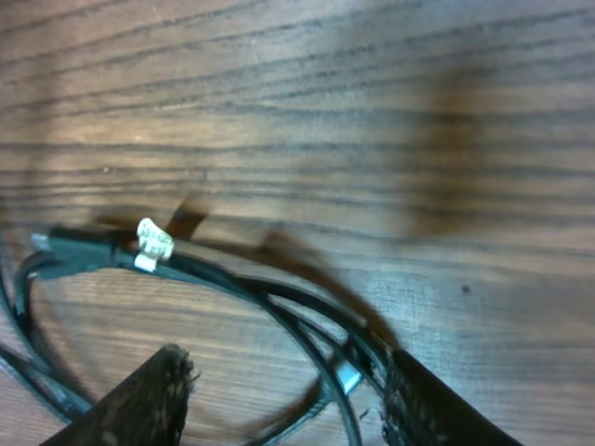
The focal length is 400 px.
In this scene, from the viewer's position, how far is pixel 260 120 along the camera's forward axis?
11.7 centimetres

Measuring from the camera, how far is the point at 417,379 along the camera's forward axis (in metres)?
0.077

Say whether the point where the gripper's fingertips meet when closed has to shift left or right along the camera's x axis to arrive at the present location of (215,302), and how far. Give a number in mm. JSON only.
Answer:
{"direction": "left", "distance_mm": 28}

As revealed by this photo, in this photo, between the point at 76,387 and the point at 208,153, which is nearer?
the point at 208,153

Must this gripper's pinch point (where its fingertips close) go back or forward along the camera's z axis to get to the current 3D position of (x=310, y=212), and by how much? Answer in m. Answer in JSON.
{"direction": "forward", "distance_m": 0.028}

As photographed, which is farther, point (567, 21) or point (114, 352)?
point (114, 352)

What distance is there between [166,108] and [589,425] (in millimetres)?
164

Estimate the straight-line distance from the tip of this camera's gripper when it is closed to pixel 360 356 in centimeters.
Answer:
4.8

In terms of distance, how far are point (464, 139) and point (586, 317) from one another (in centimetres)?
6.2

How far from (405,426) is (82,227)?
12.8 centimetres

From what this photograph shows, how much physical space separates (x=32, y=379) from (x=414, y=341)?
0.179 metres

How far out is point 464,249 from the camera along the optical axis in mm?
115

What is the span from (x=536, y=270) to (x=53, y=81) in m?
0.159

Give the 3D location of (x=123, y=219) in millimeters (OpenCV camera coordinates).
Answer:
(-62, -1, 142)

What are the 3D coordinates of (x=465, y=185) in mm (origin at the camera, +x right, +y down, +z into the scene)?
(45, -10, 109)

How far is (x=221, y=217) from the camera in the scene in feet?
0.432

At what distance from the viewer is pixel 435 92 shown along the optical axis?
10.3cm

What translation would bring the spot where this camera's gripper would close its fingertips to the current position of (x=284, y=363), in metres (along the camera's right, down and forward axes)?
(-0.003, 0.017, 0.052)

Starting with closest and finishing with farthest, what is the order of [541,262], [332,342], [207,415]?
[541,262], [332,342], [207,415]

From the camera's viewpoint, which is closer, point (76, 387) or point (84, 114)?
point (84, 114)

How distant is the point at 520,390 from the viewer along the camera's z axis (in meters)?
0.127

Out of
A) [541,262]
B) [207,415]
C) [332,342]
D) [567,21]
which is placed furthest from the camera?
[207,415]

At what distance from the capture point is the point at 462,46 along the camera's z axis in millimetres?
97

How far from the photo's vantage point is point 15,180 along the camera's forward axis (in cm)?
14.8

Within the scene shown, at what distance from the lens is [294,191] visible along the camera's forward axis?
122mm

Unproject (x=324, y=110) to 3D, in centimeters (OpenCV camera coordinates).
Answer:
(0.7, -3.1, 11.1)

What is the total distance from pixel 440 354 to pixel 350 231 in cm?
5.1
